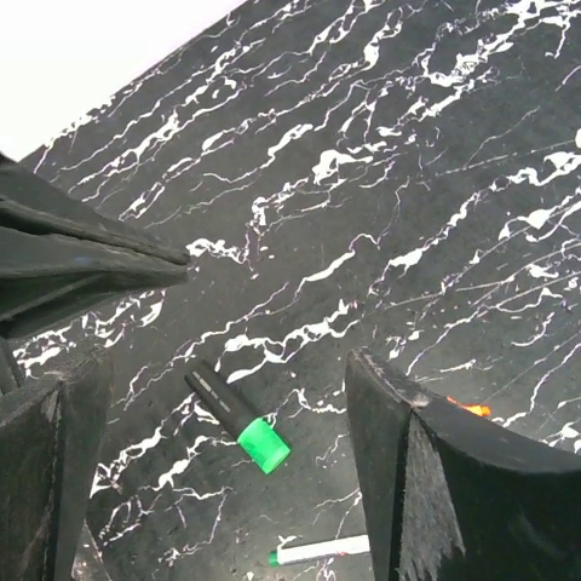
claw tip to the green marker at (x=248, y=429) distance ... 27 centimeters
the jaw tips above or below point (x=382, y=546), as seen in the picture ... above
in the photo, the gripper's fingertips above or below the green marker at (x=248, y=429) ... above
